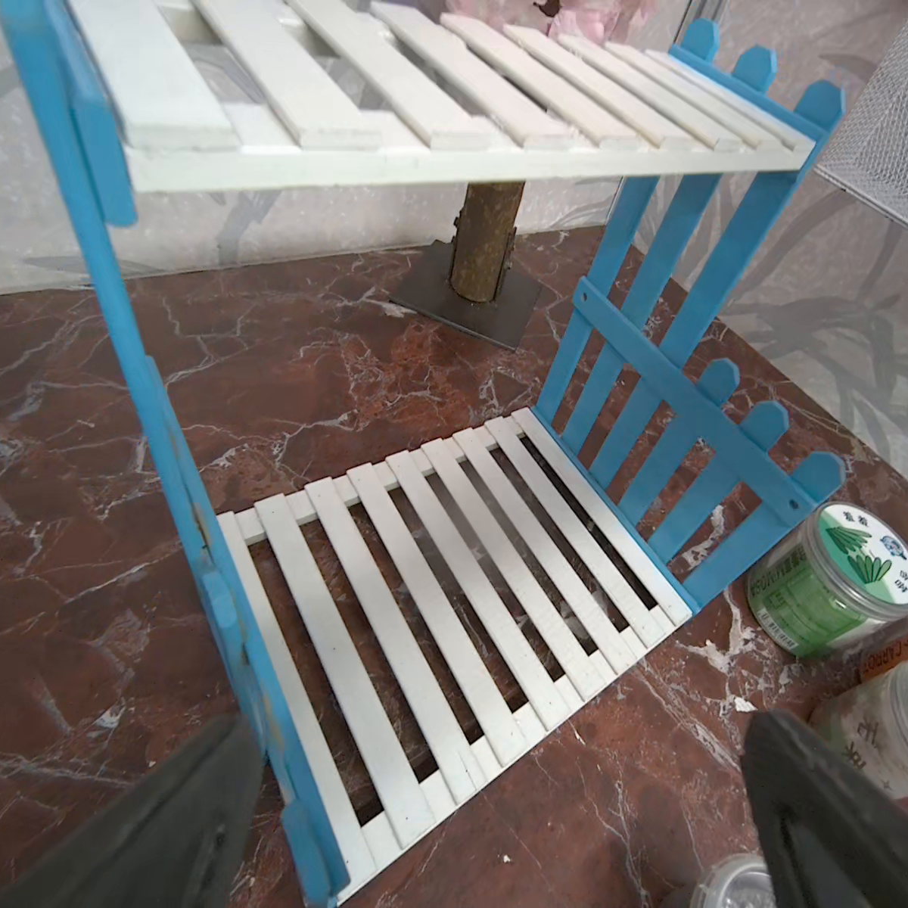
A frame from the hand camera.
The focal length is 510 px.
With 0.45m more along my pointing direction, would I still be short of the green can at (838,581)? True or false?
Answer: false
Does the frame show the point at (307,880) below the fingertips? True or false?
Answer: true
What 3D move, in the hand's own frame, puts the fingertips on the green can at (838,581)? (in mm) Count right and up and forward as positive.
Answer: (231, -142, 209)
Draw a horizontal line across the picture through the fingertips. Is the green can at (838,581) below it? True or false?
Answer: false
